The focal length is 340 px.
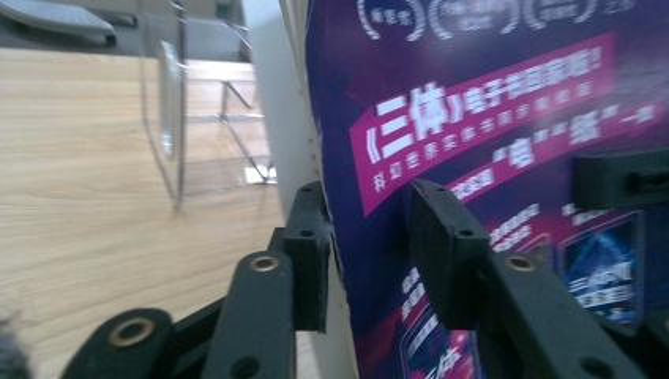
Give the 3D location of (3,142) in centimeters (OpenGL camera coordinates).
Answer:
(-25.3, 3.6, -26.0)

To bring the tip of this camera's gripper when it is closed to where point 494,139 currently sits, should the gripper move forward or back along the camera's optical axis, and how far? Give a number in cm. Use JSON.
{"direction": "forward", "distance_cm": 3.5}

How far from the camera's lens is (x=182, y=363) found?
0.061 metres

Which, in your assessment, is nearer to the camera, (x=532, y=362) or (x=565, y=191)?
(x=532, y=362)

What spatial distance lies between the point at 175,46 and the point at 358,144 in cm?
13.1

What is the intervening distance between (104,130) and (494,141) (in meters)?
0.319

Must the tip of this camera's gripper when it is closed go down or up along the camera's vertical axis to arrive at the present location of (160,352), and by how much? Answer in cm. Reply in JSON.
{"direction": "down", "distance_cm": 1.9}

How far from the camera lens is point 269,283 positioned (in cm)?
6.5

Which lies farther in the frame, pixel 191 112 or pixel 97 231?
pixel 191 112

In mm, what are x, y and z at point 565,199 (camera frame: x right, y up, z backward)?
(109, -5, -161)

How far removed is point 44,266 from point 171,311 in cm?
7.8

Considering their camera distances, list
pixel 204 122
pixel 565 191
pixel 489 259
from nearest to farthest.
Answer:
pixel 489 259, pixel 565 191, pixel 204 122

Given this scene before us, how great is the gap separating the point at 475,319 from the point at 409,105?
0.082 meters

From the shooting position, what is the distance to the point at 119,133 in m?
0.307

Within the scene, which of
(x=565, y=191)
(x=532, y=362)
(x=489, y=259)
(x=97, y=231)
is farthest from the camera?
(x=97, y=231)

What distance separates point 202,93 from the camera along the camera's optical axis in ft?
1.323

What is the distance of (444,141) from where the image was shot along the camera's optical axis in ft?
0.459

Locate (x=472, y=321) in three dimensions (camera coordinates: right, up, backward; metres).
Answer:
(0.032, -0.030, -0.079)

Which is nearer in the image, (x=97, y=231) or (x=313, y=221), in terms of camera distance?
(x=313, y=221)

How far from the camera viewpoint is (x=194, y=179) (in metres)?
0.290

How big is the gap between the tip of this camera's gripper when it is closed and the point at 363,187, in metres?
0.011

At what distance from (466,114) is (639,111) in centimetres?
10.0

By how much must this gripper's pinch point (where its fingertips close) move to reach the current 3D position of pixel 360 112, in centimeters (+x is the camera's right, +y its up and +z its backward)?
(-0.1, 3.4, -0.7)

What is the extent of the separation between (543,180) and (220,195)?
23.0 centimetres

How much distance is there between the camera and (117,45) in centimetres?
161.4

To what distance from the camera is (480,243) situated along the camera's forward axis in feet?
0.243

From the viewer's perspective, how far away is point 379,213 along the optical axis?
0.343 feet
